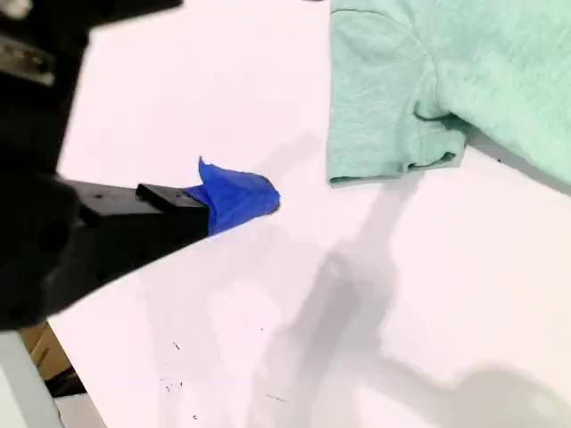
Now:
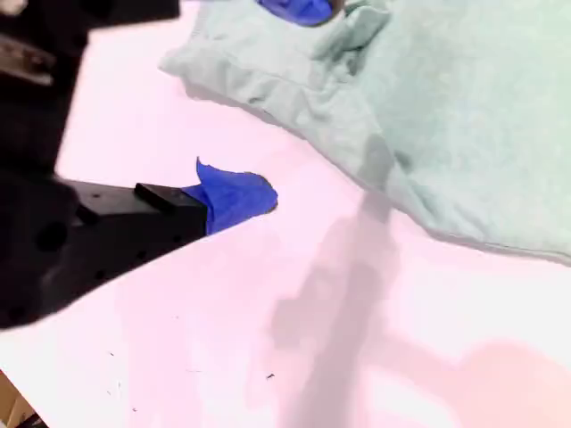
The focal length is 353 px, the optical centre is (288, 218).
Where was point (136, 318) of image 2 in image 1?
[198, 305]
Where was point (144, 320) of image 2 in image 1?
[209, 310]
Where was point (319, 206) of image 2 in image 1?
[503, 233]
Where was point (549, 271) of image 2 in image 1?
out of view
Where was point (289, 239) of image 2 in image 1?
[443, 265]
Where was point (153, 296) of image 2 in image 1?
[224, 285]
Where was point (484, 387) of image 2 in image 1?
out of view
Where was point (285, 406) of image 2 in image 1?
out of view
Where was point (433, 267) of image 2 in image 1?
out of view
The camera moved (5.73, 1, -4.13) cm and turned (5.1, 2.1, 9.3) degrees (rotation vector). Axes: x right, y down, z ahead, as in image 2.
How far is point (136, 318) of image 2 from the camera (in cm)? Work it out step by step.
Same point in image 1: (198, 305)
Lens distortion: small
Corrected for the turn = (198, 305) rotated by (-5.1, -2.1, -9.3) degrees = (200, 355)
Parallax in x = 200 - 136 = 64 px
Pixels from centre = 200 - 288 = -88 px
Depth = (focal length * move right - pixels from centre * move ahead) / parallax = (353 * 5.73 - (-88) * (-4.13)) / 64 = (2022.69 - 363.44) / 64 = 1659.25 / 64 = 25.9 cm
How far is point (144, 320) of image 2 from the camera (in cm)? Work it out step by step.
Same point in image 1: (209, 310)
Lens distortion: small
Corrected for the turn = (209, 310) rotated by (-5.1, -2.1, -9.3) degrees = (212, 358)
Parallax in x = 212 - 144 = 68 px
Pixels from centre = 212 - 288 = -76 px
Depth = (focal length * move right - pixels from centre * move ahead) / parallax = (353 * 5.73 - (-76) * (-4.13)) / 68 = (2022.69 - 313.88) / 68 = 1708.81 / 68 = 25.1 cm
